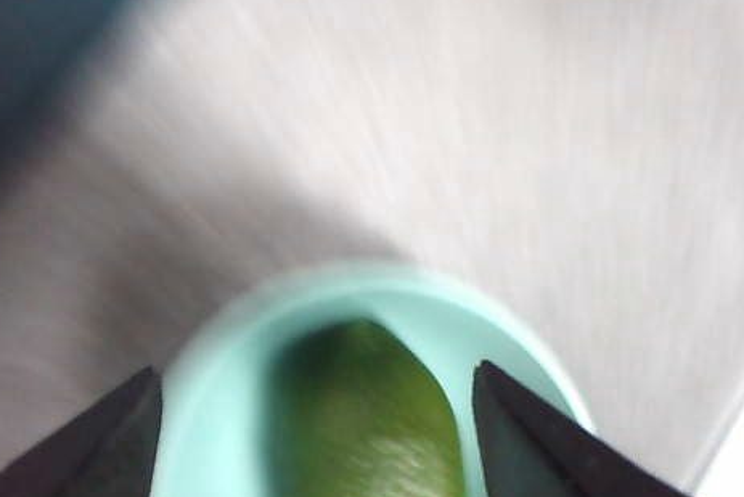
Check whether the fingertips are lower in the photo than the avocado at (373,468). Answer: no
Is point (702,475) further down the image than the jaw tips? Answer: yes
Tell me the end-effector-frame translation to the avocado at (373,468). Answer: right by 0.013 m, then down by 0.056 m, then forward by 0.046 m
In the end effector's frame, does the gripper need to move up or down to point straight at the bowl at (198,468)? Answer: down
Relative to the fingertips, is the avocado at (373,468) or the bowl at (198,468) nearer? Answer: avocado
